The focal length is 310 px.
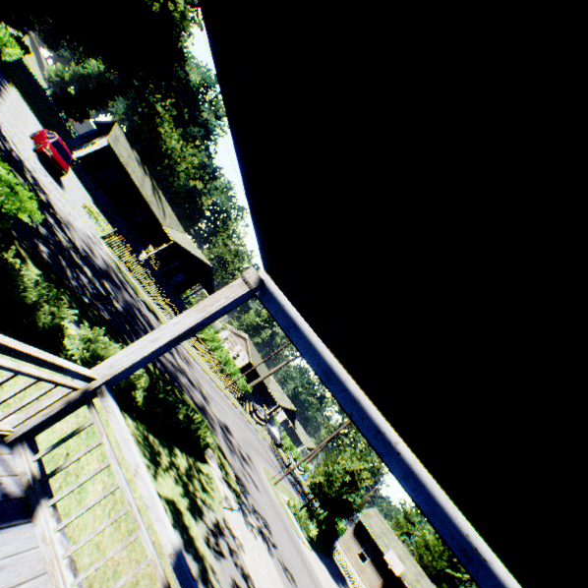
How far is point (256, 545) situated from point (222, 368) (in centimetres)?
2457

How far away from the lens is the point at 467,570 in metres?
2.87

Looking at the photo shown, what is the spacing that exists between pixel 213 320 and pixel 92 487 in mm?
4456

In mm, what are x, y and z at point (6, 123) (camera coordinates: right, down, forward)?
(-16020, -9458, 18016)

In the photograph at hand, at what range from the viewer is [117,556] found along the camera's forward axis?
5252 mm

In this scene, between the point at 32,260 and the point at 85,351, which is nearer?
the point at 85,351

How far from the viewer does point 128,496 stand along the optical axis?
10.6ft

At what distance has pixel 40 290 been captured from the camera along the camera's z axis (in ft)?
22.0

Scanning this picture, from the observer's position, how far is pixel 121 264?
23.3m

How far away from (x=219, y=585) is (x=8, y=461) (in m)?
7.10

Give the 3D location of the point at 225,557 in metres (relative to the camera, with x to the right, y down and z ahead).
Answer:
(-1.99, 7.65, 8.96)

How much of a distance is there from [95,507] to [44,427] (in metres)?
3.05

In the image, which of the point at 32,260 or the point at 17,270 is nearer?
the point at 17,270

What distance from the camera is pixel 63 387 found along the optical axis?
3.69m

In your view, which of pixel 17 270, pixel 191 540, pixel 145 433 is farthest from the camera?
pixel 145 433

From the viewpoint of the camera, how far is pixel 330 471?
24804 mm

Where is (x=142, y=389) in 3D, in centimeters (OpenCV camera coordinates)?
(-474, 300, 979)

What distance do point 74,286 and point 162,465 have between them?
7199mm

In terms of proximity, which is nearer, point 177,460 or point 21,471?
point 21,471

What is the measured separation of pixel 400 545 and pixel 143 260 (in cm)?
4290

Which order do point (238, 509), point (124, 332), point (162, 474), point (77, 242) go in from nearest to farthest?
point (162, 474) → point (238, 509) → point (124, 332) → point (77, 242)

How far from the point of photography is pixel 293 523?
2178 cm

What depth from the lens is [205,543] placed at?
835 cm
